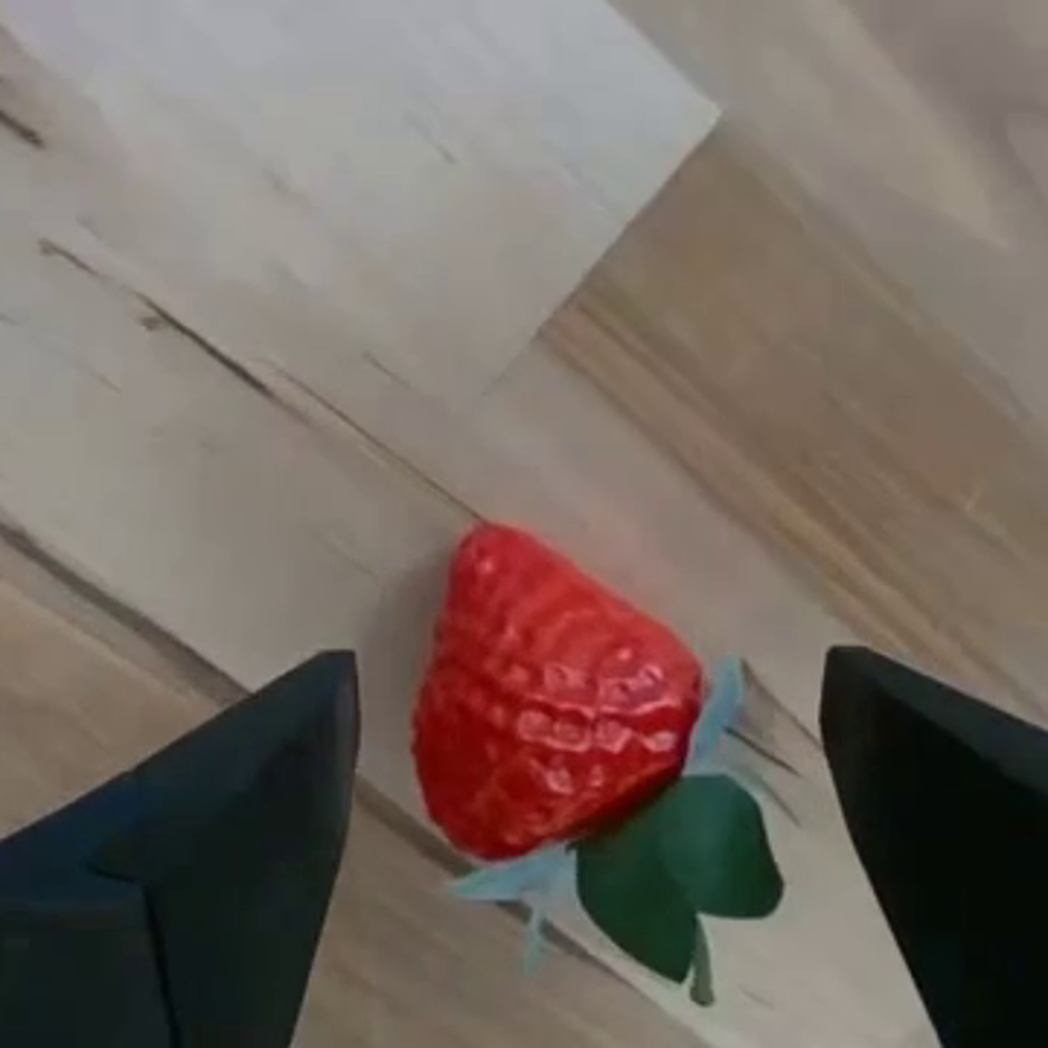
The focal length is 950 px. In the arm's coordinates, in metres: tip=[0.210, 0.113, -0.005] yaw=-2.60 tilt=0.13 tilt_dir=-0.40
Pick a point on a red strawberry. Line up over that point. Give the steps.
Red strawberry: at (563, 682)
Where the gripper would land: (602, 691)
Offset right in the picture: about -0.004 m
Offset up in the picture: about 0.009 m
Picture right, in the arm's axes = (cos(yaw), sin(yaw)) = (cos(-2.60), sin(-2.60)) = (-0.857, -0.516)
Picture up, in the arm's axes = (-sin(yaw), cos(yaw)) = (0.516, -0.857)
Move = offset right * picture right + offset up * picture up = -0.004 * (-0.857, -0.516) + 0.009 * (0.516, -0.857) = (0.008, -0.006) m
Target = tip + move = (0.210, 0.113) + (0.008, -0.006) = (0.218, 0.107) m
Length of the move = sqrt(0.008^2 + (-0.006)^2) = 0.010 m
Lined up before moving (within 0.02 m)? 0.010 < 0.02, so yes
